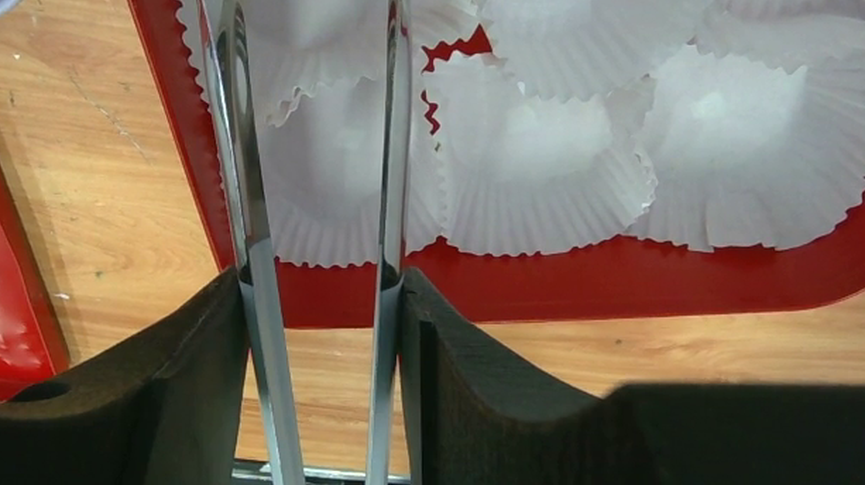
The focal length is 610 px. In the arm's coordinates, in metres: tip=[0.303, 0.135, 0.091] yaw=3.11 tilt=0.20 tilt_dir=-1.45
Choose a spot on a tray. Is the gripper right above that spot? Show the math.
Tray: at (617, 279)
Going straight down, the gripper lands at: (338, 132)
Offset right in the picture ≈ 0.088 m
Offset up in the picture ≈ -0.028 m
Picture right, in the arm's axes = (cos(yaw), sin(yaw)) = (cos(3.11), sin(3.11)) = (-1.000, 0.032)
Picture up, in the arm's axes = (-sin(yaw), cos(yaw)) = (-0.032, -1.000)
Move = offset right · picture right + offset up · picture up = 0.088 · (-1.000, 0.032) + (-0.028) · (-0.032, -1.000) = (-0.087, 0.031) m
Goal = tip + move = (0.303, 0.135) + (-0.087, 0.031) = (0.216, 0.166) m
Length of the move = √((-0.087)² + 0.031²) = 0.092 m
Lined up (within 0.02 m)? 0.092 ≥ 0.02, so no
